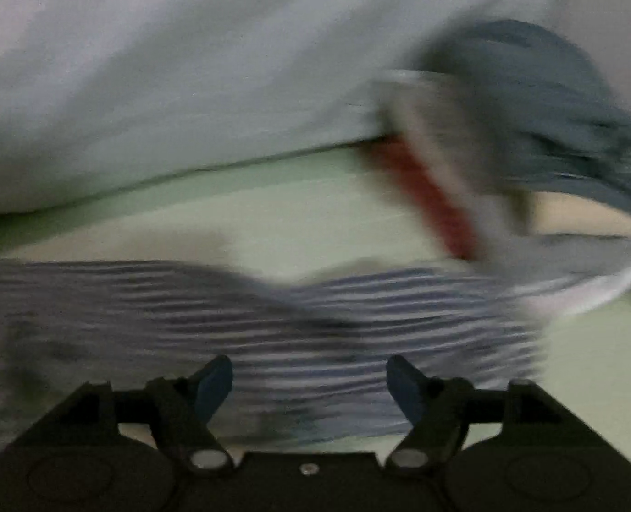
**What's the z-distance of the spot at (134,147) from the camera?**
About 279 mm

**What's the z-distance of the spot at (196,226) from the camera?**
About 270 mm

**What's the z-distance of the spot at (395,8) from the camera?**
About 273 mm

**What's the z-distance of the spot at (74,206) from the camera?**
About 292 mm

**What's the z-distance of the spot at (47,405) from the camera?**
About 138 mm

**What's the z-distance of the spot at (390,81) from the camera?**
About 346 mm

